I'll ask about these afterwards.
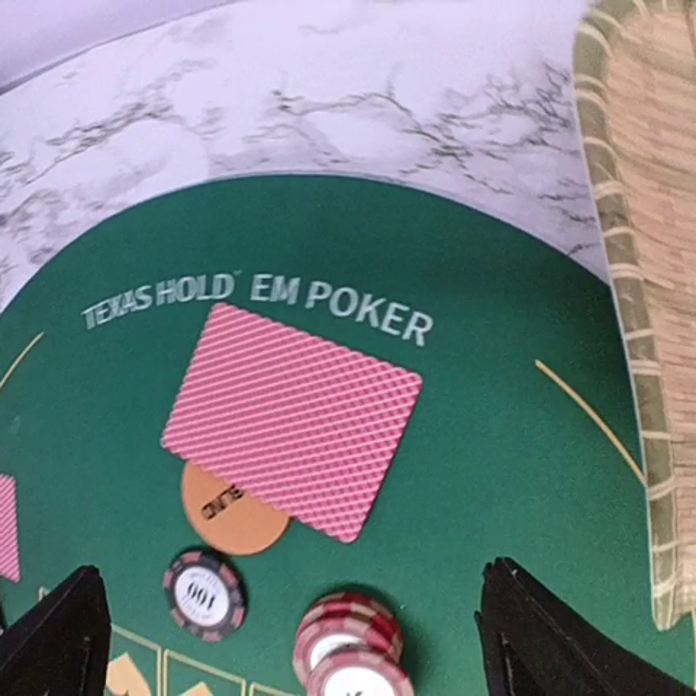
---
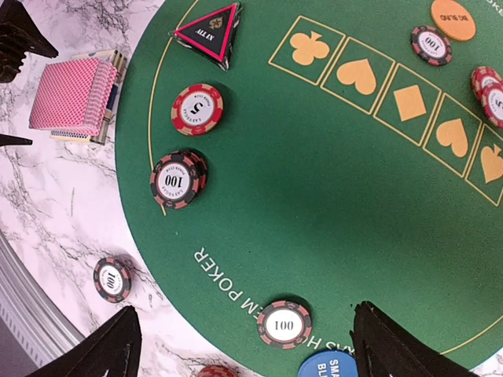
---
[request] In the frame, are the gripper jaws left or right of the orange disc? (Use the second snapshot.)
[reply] Left
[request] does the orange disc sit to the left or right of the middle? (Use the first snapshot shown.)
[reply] Left
